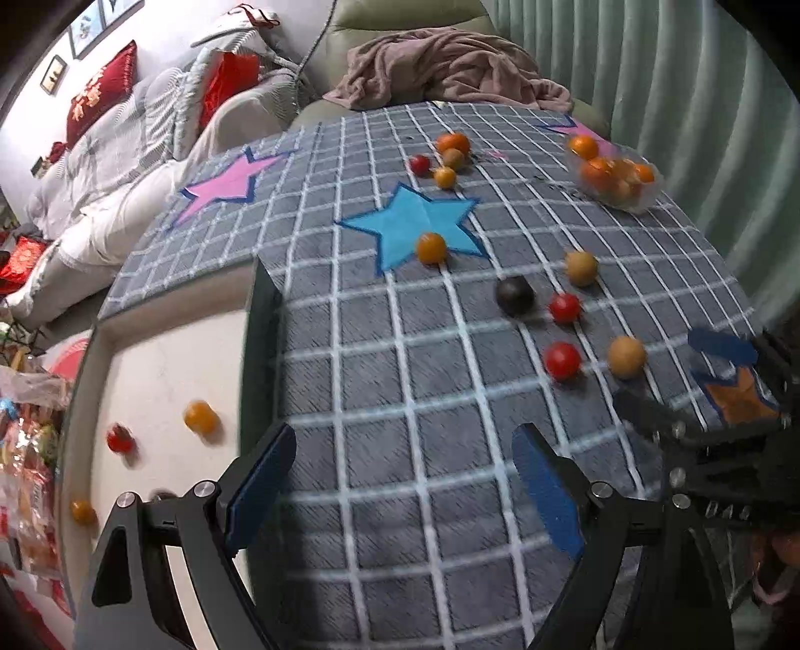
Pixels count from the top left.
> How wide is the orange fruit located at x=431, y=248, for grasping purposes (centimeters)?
2.3 cm
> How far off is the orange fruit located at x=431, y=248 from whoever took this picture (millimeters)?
210 mm
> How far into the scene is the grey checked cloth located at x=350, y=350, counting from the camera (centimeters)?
18.6 cm
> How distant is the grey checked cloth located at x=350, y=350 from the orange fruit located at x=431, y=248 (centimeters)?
9.2 cm
